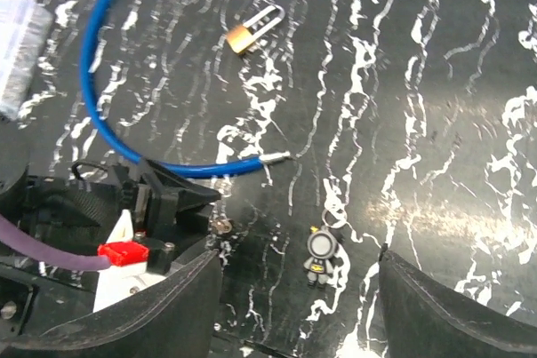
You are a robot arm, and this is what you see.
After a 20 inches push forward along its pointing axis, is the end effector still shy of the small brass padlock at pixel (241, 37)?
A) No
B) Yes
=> A
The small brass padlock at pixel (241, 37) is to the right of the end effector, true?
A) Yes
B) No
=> B
